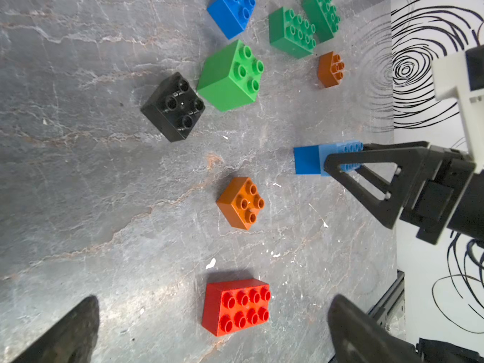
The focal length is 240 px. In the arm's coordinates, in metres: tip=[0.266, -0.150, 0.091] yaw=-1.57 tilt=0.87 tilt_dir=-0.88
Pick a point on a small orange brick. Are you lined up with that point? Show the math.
Small orange brick: pixel (239, 202)
Spot straight below the gripper: (126, 257)
Gap right in the picture ≈ 0.084 m
Gap up in the picture ≈ 0.030 m
Picture right, in the arm's axes = (cos(yaw), sin(yaw)) = (cos(-1.57), sin(-1.57)) = (0.001, -1.000)
Picture up, in the arm's axes = (-sin(yaw), cos(yaw)) = (1.000, 0.001)
Move = gap right × picture right + gap up × picture up = 0.084 × (0.001, -1.000) + 0.030 × (1.000, 0.001) = (0.030, -0.084) m
Target = tip + move = (0.266, -0.150) + (0.030, -0.084) = (0.296, -0.234) m
Length of the move = √(0.030² + (-0.084)²) = 0.089 m
Lined up (within 0.02 m)? 0.089 ≥ 0.02, so no
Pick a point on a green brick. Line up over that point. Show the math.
Green brick: pixel (232, 70)
Spot straight below the gripper: (126, 257)
Gap right in the picture ≈ 0.058 m
Gap up in the picture ≈ 0.120 m
Picture right, in the arm's axes = (cos(yaw), sin(yaw)) = (cos(-1.57), sin(-1.57)) = (0.001, -1.000)
Picture up, in the arm's axes = (-sin(yaw), cos(yaw)) = (1.000, 0.001)
Move = gap right × picture right + gap up × picture up = 0.058 × (0.001, -1.000) + 0.120 × (1.000, 0.001) = (0.120, -0.058) m
Target = tip + move = (0.266, -0.150) + (0.120, -0.058) = (0.386, -0.208) m
Length of the move = √(0.120² + (-0.058)²) = 0.133 m
Lined up before moving (within 0.02 m)? 0.133 ≥ 0.02, so no
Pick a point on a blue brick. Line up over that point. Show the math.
Blue brick: pixel (232, 5)
Spot straight below the gripper: (126, 257)
Gap right in the picture ≈ 0.077 m
Gap up in the picture ≈ 0.184 m
Picture right, in the arm's axes = (cos(yaw), sin(yaw)) = (cos(-1.57), sin(-1.57)) = (0.001, -1.000)
Picture up, in the arm's axes = (-sin(yaw), cos(yaw)) = (1.000, 0.001)
Move = gap right × picture right + gap up × picture up = 0.077 × (0.001, -1.000) + 0.184 × (1.000, 0.001) = (0.184, -0.077) m
Target = tip + move = (0.266, -0.150) + (0.184, -0.077) = (0.450, -0.227) m
Length of the move = √(0.184² + (-0.077)²) = 0.199 m
Lined up before moving (within 0.02 m)? 0.199 ≥ 0.02, so no
